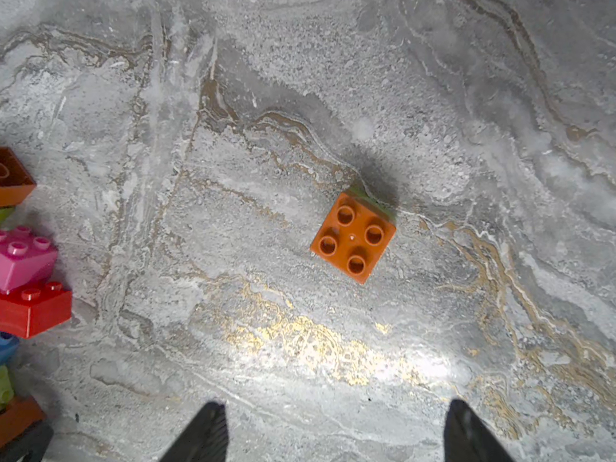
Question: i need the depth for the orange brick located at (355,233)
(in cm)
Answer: Approximately 18.5 centimeters.

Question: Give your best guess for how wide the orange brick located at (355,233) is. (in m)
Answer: Approximately 0.032 meters.

